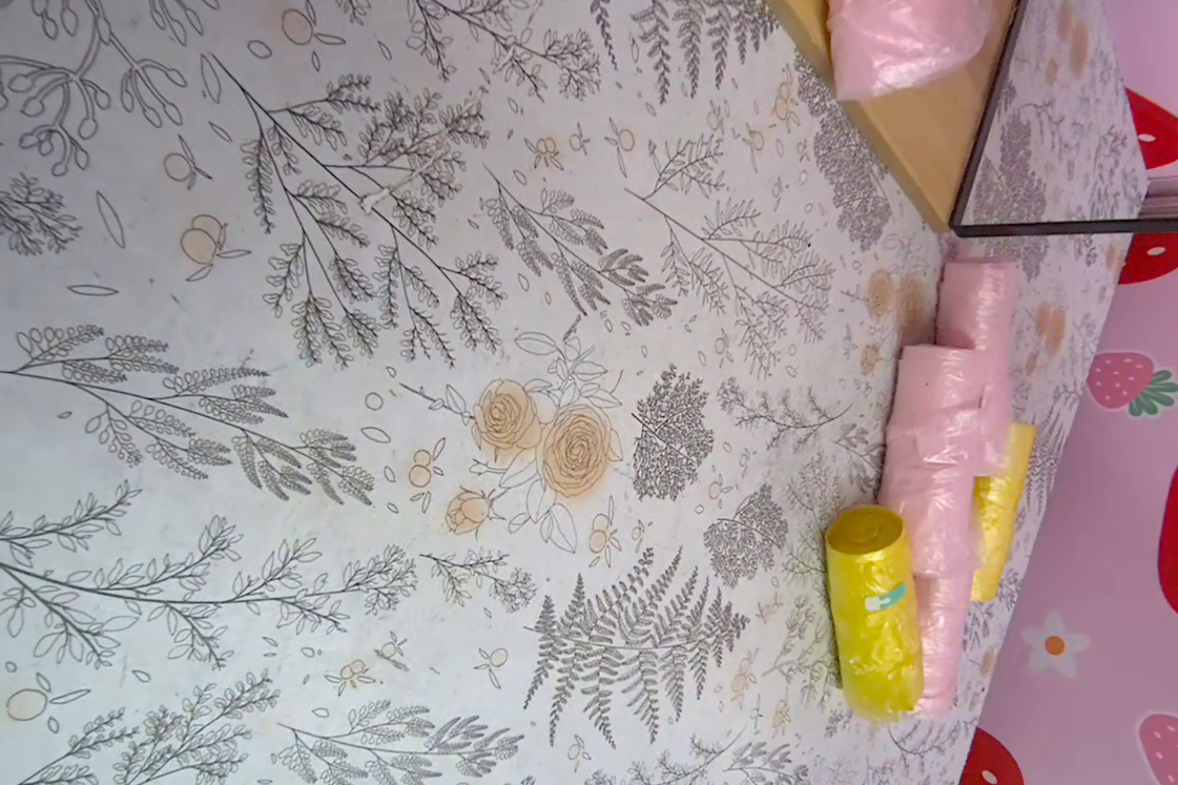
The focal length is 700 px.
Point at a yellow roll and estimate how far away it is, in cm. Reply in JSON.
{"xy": [874, 610], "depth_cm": 43.3}
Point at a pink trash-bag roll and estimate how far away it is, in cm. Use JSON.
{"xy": [909, 0], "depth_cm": 31.6}
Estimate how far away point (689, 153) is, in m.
0.32
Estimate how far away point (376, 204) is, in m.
0.24
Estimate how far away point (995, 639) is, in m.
0.68
